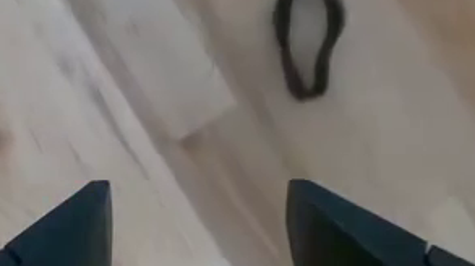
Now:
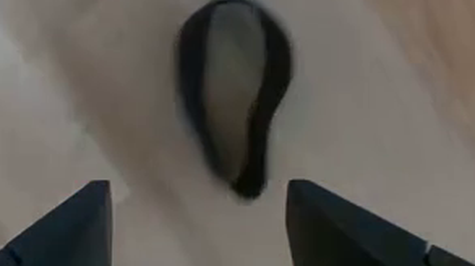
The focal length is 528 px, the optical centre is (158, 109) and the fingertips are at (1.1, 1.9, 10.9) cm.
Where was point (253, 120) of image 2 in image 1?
[319, 55]
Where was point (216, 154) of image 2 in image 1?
[294, 74]
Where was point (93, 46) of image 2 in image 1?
[222, 15]
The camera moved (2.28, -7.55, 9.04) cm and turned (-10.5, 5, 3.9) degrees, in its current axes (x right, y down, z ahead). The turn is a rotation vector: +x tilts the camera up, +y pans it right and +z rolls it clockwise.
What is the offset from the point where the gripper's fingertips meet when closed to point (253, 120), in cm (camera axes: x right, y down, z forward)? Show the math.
Same point in image 1: (319, 55)
Lens distortion: small
With the camera's turn undone = (319, 55) rotated by (10.5, -5, -3.9) degrees = (267, -53)
Disparity in y = -53 - 120 = -173 px
Pixels from centre = -53 - 109 = -162 px
Depth = (focal length * move down - pixels from centre * move ahead) / disparity = (528 * (-7.55) - (-162) * 9.04) / (-173) = (-3986.4 - (-1464.48)) / (-173) = -2521.92 / (-173) = 14.6 cm
Right of the camera = (x - centre x) * depth / focal length = (253 - 158) * 14.6 / 528 = 2.6 cm
Down from the camera = (y - centre y) * depth / focal length = (120 - 109) * 14.6 / 528 = 0.3 cm
Offset = (right, down, depth) - fingertips = (2.6, 0.3, 14.6) - (1.1, 1.9, 10.9) = (1.5, -1.6, 3.7) cm
If I closed now, would that point be between the fingertips? no
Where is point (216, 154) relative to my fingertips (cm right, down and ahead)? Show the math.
Same point in image 1: (294, 74)
Lens distortion: small
With the camera's turn undone = (294, 74) rotated by (10.5, -5, -3.9) degrees = (243, -32)
Disparity in y = -32 - 154 = -186 px
Pixels from centre = -32 - 109 = -141 px
Depth = (focal length * move down - pixels from centre * move ahead) / disparity = (528 * (-7.55) - (-141) * 9.04) / (-186) = (-3986.4 - (-1274.64)) / (-186) = -2711.76 / (-186) = 14.6 cm
Right of the camera = (x - centre x) * depth / focal length = (216 - 158) * 14.6 / 528 = 1.6 cm
Down from the camera = (y - centre y) * depth / focal length = (154 - 109) * 14.6 / 528 = 1.2 cm
Offset = (right, down, depth) - fingertips = (1.6, 1.2, 14.6) - (1.1, 1.9, 10.9) = (0.5, -0.7, 3.7) cm
If I closed now, would that point be between the fingertips? no
